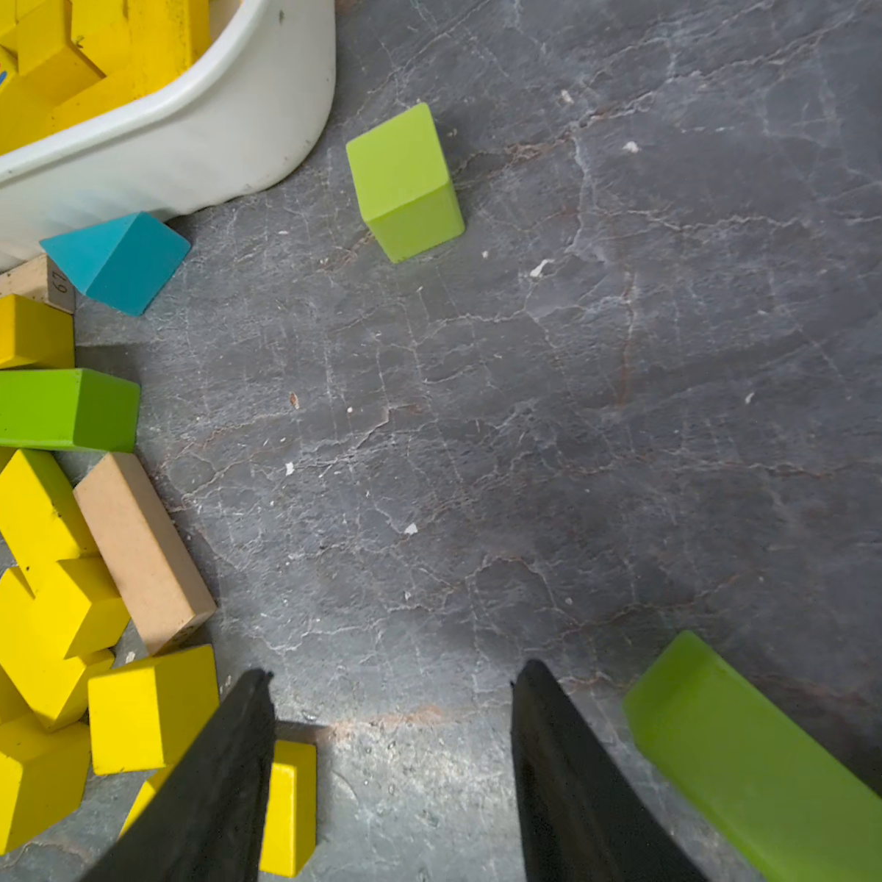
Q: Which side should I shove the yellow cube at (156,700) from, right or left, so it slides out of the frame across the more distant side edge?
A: Left
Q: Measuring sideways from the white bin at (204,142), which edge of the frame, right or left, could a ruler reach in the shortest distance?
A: Left
